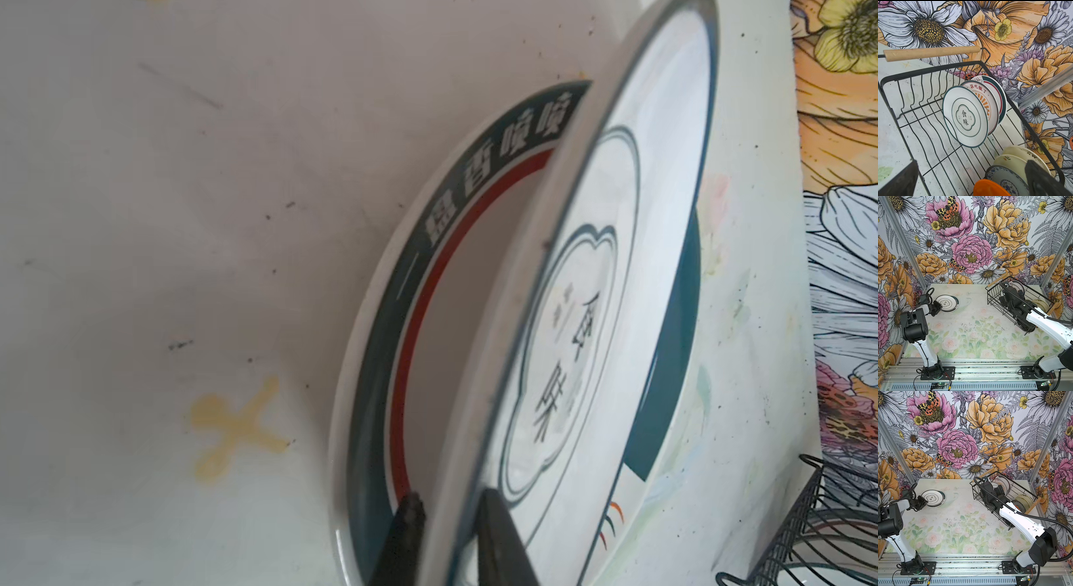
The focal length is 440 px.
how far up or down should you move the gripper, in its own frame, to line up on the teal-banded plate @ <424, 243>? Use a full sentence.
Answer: In tool coordinates, the vertical delta from the gripper's pointing axis to the teal-banded plate @ <424, 243> is 0.045m up.
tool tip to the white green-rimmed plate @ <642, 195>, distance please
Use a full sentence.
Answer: The gap from the gripper tips to the white green-rimmed plate @ <642, 195> is around 0.119m.
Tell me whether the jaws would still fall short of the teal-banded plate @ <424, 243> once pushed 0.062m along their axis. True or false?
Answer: False.
